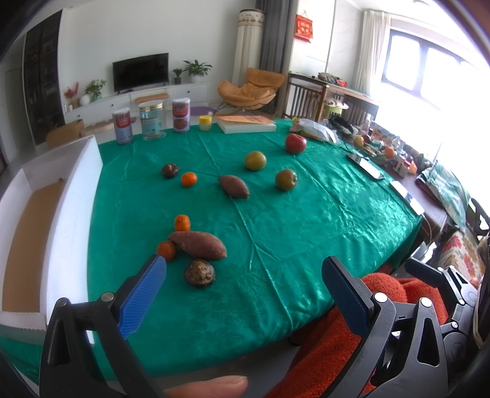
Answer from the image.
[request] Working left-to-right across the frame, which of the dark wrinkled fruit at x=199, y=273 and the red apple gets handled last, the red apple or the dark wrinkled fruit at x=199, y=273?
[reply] the red apple
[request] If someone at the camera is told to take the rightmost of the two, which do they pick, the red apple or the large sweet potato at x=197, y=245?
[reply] the red apple
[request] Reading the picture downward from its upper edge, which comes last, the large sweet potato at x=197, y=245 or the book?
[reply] the large sweet potato
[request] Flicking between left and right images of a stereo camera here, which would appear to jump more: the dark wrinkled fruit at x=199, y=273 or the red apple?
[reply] the dark wrinkled fruit
